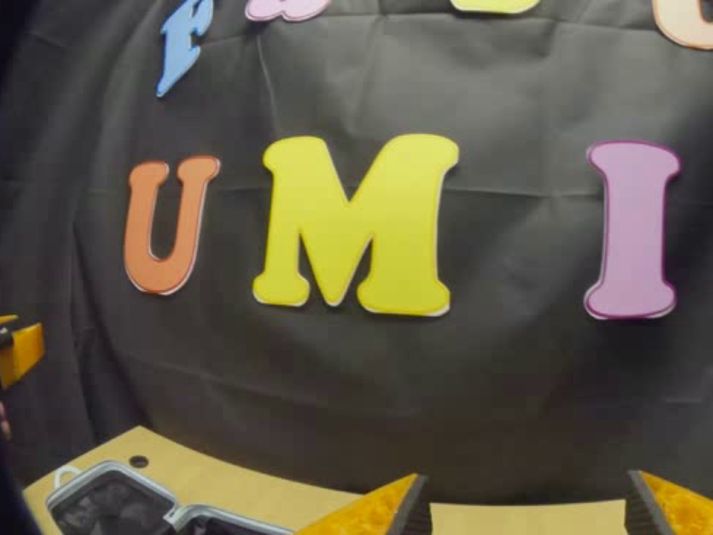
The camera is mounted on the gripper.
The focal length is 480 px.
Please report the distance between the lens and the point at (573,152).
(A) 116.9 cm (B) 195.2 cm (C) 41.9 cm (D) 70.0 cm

D

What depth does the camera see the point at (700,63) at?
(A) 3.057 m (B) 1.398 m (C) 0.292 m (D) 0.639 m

D

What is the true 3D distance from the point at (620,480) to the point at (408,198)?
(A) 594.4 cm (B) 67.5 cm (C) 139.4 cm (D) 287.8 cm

B

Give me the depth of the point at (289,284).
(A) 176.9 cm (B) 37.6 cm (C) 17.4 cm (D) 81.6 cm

D

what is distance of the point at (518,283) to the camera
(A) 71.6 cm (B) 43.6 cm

A

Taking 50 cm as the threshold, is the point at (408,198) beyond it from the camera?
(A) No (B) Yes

B

